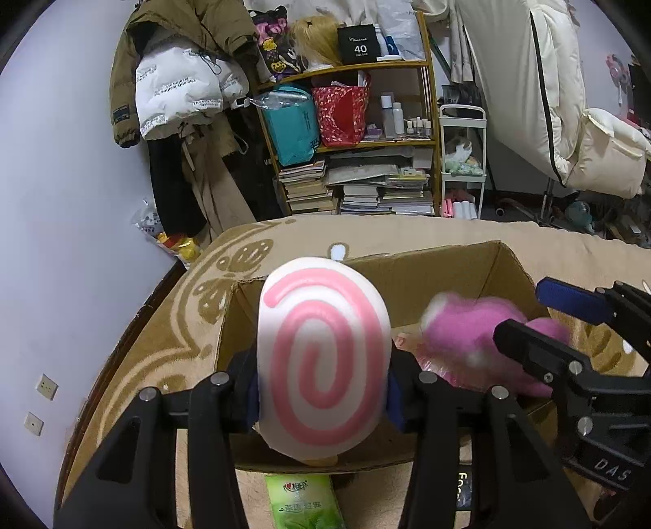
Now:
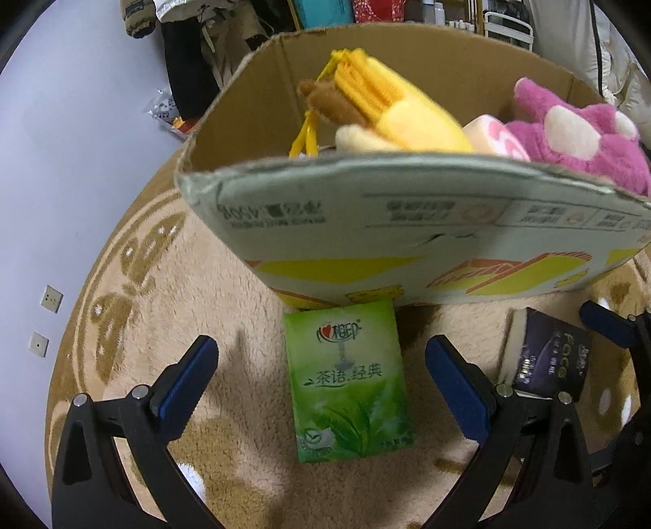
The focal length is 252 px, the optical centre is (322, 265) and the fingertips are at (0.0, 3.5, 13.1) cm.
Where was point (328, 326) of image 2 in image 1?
[289, 483]
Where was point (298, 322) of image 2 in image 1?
[273, 481]
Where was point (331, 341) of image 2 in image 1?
[292, 491]
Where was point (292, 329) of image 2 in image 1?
[270, 484]
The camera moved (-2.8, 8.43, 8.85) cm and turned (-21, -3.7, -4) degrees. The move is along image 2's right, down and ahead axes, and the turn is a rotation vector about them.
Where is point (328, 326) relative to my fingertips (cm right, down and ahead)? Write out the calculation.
In image 1: (289, 483)
Lens distortion: too large to triangulate
Depth by eye ≈ 11.2 cm
Right of the camera = (x - centre x) × depth / focal length = (328 - 322) × 11.2 / 252 = 0.3 cm
Down from the camera = (y - centre y) × depth / focal length = (326 - 265) × 11.2 / 252 = 2.7 cm
Offset = (right, down, depth) - fingertips = (0.3, 2.7, 11.2) - (0.0, 3.5, 13.1) = (0.3, -0.8, -1.9) cm
Between the fingers? maybe
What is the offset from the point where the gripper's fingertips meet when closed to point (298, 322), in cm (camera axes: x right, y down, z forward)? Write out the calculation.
In image 1: (273, 481)
Lens distortion: too large to triangulate
Depth by eye ≈ 11.6 cm
Right of the camera = (x - centre x) × depth / focal length = (298 - 322) × 11.6 / 252 = -1.1 cm
Down from the camera = (y - centre y) × depth / focal length = (322 - 265) × 11.6 / 252 = 2.6 cm
Offset = (right, down, depth) - fingertips = (-1.1, 2.6, 11.6) - (0.0, 3.5, 13.1) = (-1.1, -0.9, -1.5) cm
Between the fingers? maybe
